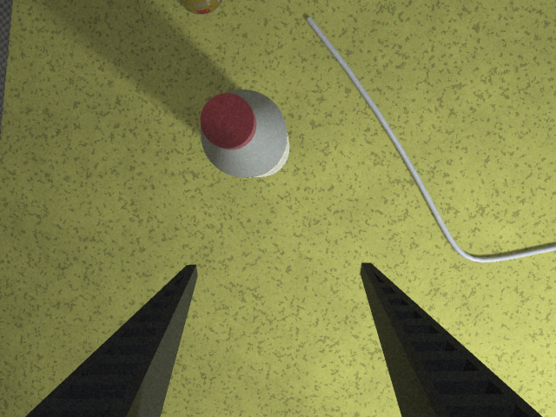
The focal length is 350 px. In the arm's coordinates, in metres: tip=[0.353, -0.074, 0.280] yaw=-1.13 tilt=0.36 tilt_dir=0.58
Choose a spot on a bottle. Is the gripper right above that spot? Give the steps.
Bottle: at (239, 129)
Spot straight below the gripper: (288, 214)
Gap right in the picture ≈ -0.022 m
Gap up in the picture ≈ 0.070 m
Picture right, in the arm's axes = (cos(yaw), sin(yaw)) = (cos(-1.13), sin(-1.13)) = (0.427, -0.904)
Picture up, in the arm's axes = (-sin(yaw), cos(yaw)) = (0.904, 0.427)
Move = gap right * picture right + gap up * picture up = -0.022 * (0.427, -0.904) + 0.070 * (0.904, 0.427) = (0.054, 0.050) m
Target = tip + move = (0.353, -0.074) + (0.054, 0.050) = (0.407, -0.024) m
Distance to move = sqrt(0.054^2 + 0.050^2) = 0.074 m
Lined up (within 0.02 m)? 0.074 >= 0.02, so no
